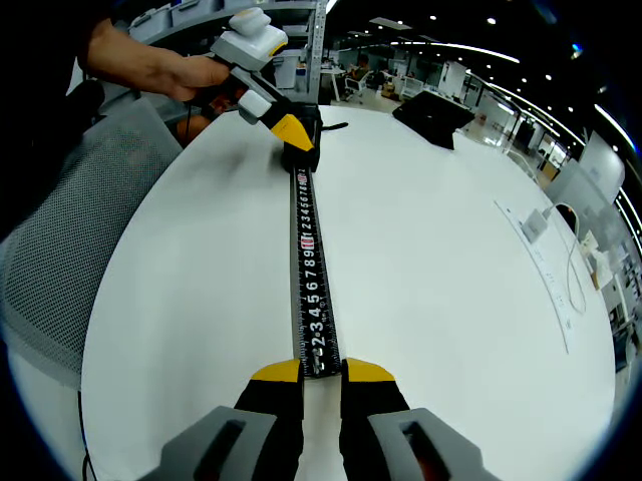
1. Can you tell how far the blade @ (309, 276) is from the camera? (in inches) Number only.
6.1
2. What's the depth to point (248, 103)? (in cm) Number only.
17.5
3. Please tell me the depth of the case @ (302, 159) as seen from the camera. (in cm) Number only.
24.0
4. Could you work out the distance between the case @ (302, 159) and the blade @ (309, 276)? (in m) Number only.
0.158
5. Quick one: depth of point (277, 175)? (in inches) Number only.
10.0
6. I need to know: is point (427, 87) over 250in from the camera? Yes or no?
No.
